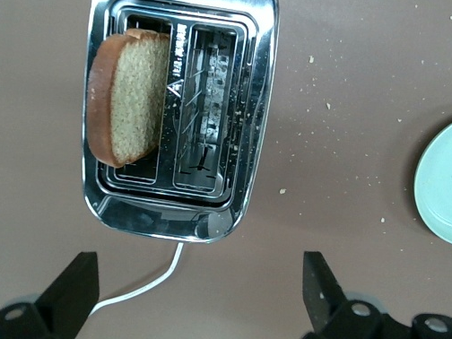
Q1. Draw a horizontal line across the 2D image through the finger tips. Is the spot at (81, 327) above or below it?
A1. Below.

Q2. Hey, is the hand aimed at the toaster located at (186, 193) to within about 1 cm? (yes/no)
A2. No.

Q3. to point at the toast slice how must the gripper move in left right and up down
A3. 5.9 cm left, 9.3 cm up.

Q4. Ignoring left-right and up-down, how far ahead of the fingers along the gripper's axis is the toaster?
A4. 13.7 cm.

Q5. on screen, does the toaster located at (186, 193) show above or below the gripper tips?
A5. Above.

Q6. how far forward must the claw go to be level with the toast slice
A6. 9.7 cm.

